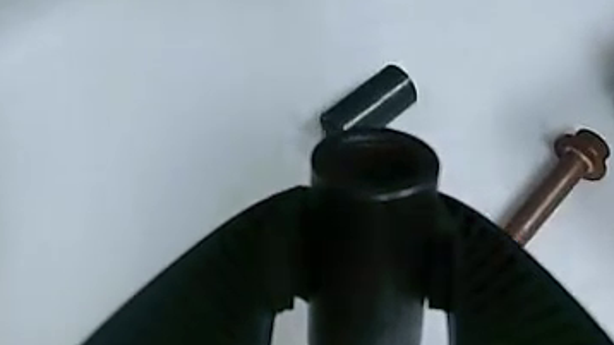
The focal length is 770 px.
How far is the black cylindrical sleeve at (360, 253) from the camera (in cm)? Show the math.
True span ≈ 1.9 cm
Edge pixels: (307, 248), (425, 261)
Apparent span = sqrt((425 - 307)^2 + (261 - 248)^2) = 119 px
Depth = focal length * true span / apparent span = 770 * 1.9 / 119 = 12.3 cm
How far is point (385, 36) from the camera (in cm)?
31.6
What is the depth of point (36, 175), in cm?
26.8
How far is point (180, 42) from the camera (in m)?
0.308
